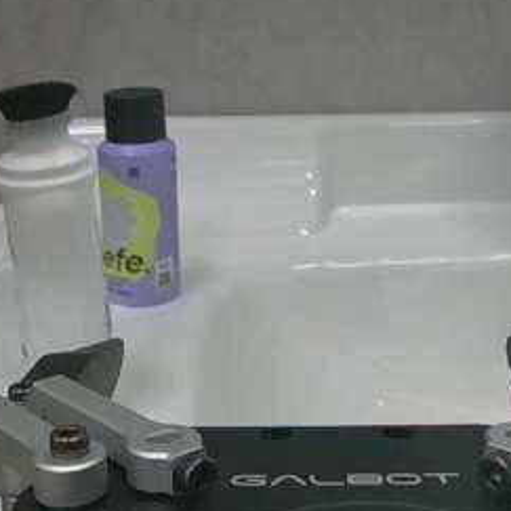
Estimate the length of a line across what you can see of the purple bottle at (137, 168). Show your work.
Real size ~ 12.1 cm
Edges: (135, 87), (141, 305)
Apparent size = sqrt((141 - 135)**2 + (305 - 87)**2) = 218 px
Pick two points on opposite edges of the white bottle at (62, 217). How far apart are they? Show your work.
Real size ~ 3.8 cm
Edges: (6, 226), (100, 212)
Apparent size = sqrt((100 - 6)**2 + (226 - 212)**2) = 95 px
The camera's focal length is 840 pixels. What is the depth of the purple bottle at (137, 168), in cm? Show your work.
Depth = focal length * real size / apparent size = 840 * 12.1 / 218 = 46.6 cm
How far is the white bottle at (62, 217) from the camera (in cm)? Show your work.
Depth = focal length * real size / apparent size = 840 * 3.8 / 95 = 33.6 cm
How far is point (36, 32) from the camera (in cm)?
62.1
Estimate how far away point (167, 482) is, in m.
0.120
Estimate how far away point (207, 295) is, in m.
0.478
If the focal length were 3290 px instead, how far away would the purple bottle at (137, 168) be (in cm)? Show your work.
Depth = focal length * real size / apparent size = 3290 * 12.1 / 218 = 182.6 cm
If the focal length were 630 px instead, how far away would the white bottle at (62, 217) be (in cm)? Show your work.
Depth = focal length * real size / apparent size = 630 * 3.8 / 95 = 25.2 cm
